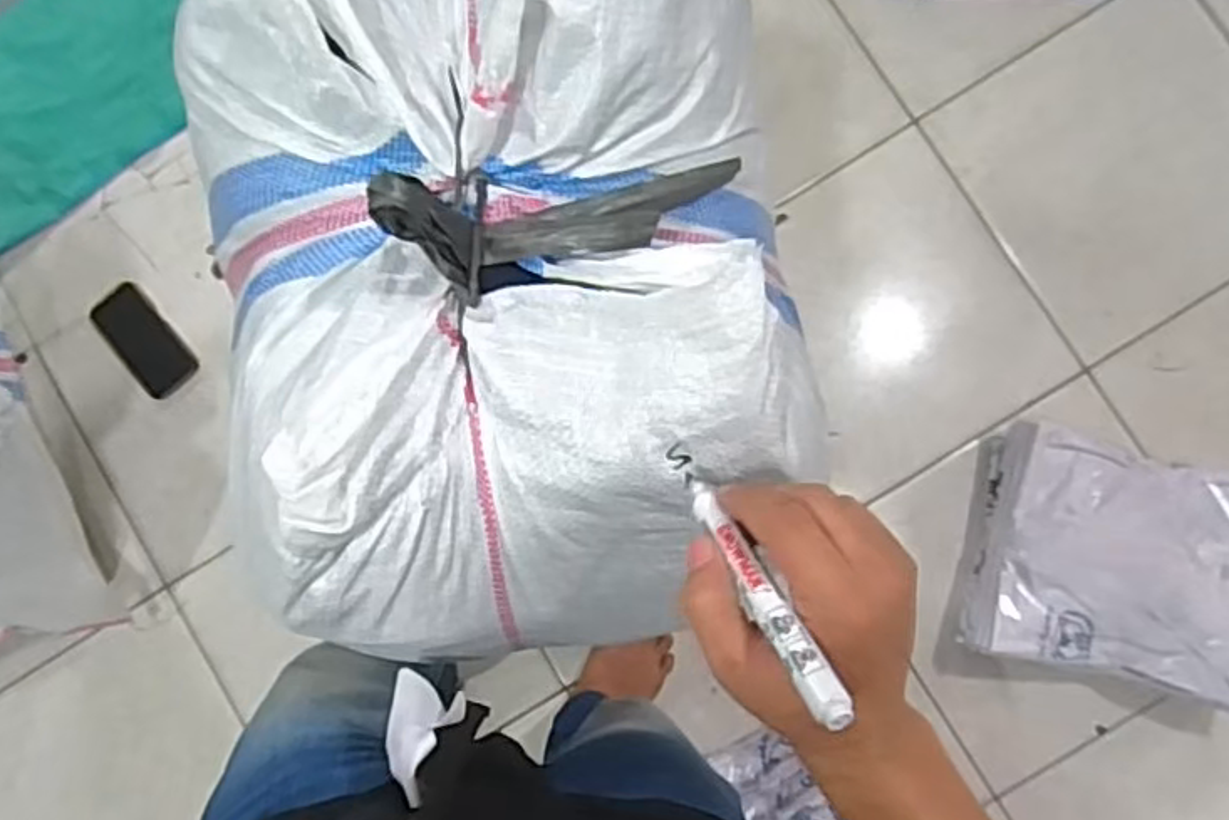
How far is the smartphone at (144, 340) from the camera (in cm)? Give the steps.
Opposite edges: (105, 295), (181, 388)
Actual span across the line of sight ≈ 17.1 cm
Span in pixels = √((181 - 105)² + (388 - 295)²) = 120 px
Focal length ≈ 990 px
Distance = focal length × actual span / span in pixels = 990 × 17.1 / 120 = 141.1 cm
